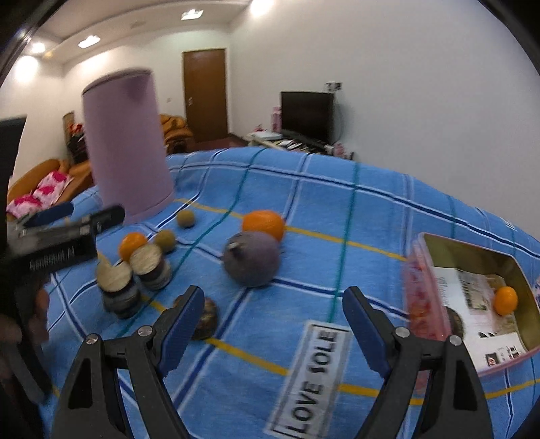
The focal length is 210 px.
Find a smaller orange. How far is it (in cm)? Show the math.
Pixel: (269, 221)
Opposite edges: (244, 217), (284, 229)
Apparent size = √((284 − 244)² + (229 − 217)²) = 42 px
Real size ≈ 4.4 cm
Distance from the camera = focal length × real size / apparent size = 210 × 4.4 / 42 = 22.0 cm
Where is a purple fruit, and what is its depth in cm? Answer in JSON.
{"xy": [250, 258], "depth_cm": 16.0}
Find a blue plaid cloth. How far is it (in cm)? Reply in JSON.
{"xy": [223, 387], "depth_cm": 10.9}
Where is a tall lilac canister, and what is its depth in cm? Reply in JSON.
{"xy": [122, 128], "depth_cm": 19.4}
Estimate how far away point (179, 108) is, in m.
3.229
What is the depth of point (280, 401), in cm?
10.3
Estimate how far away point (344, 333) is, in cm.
14.2
